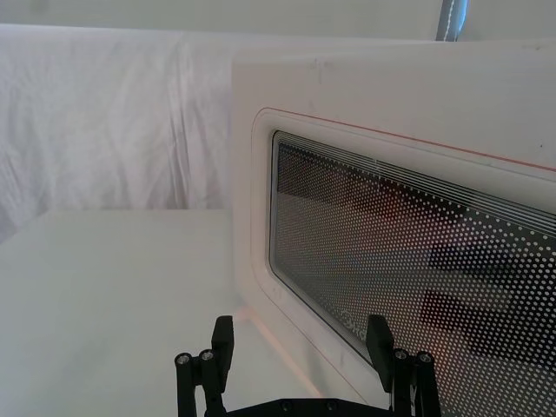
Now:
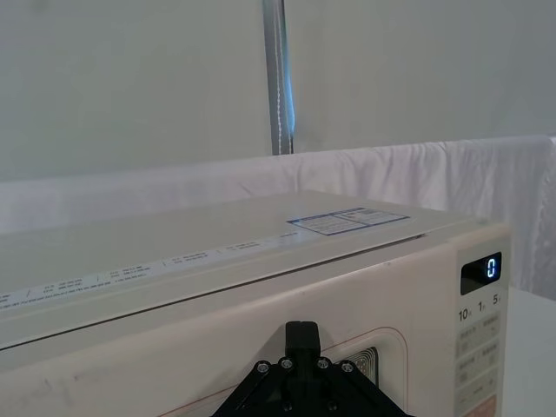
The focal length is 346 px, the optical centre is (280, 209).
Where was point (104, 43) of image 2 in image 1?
out of view
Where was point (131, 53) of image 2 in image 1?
out of view
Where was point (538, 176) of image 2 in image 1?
out of view
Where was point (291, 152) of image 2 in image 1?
hidden
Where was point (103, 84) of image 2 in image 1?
out of view
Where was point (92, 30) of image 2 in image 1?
out of view
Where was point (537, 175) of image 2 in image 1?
out of view
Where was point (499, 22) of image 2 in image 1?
out of view
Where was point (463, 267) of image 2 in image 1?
out of view
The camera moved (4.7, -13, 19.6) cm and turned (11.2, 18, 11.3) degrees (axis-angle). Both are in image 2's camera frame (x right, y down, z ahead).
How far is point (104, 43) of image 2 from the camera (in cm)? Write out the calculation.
Match in image 1: out of view, so can't triangulate
Estimated depth ≈ 63.0 cm
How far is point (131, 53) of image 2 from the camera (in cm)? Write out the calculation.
Match in image 1: out of view, so can't triangulate
Estimated depth ≈ 65.2 cm
